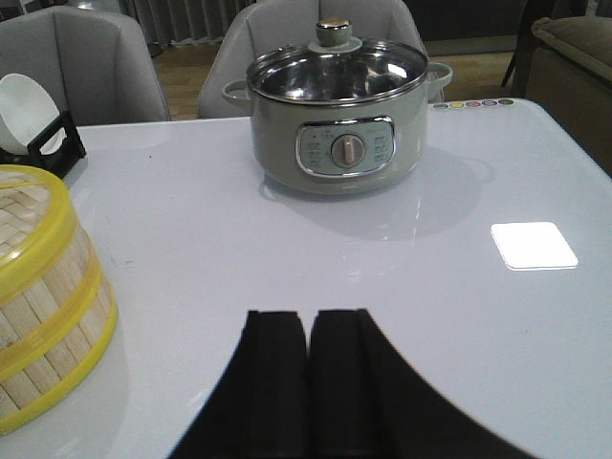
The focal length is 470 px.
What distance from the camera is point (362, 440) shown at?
77 millimetres

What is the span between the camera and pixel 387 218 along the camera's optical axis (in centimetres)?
58.3

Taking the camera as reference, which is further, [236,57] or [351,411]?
[236,57]

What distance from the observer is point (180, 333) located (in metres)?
0.46

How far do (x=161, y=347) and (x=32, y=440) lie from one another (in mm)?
120

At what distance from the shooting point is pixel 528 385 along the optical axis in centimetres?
38.6

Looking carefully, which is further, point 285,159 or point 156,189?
point 156,189

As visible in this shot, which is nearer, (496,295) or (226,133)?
(496,295)

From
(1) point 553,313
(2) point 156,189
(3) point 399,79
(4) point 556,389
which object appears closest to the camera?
(4) point 556,389

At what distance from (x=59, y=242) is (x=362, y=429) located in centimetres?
37.1

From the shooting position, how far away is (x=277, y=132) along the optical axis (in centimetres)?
57.5

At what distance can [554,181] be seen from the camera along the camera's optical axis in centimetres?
62.3

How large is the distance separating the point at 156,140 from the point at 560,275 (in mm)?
635

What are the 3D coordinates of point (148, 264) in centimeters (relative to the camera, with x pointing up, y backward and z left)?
(-5.3, -54.7, 17.8)

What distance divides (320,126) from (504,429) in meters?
0.35

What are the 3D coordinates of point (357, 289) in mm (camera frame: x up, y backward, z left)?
(-73, -484, -56)

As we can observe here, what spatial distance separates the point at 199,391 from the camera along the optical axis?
40.6 cm

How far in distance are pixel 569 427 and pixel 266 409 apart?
14.38 inches

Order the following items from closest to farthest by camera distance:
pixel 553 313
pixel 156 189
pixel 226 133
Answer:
pixel 553 313 → pixel 156 189 → pixel 226 133

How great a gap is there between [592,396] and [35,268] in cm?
44.4

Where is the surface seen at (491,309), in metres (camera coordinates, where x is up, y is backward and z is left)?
(-0.086, -0.451, -0.179)

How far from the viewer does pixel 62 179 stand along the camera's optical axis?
72.1cm

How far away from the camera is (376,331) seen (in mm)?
104
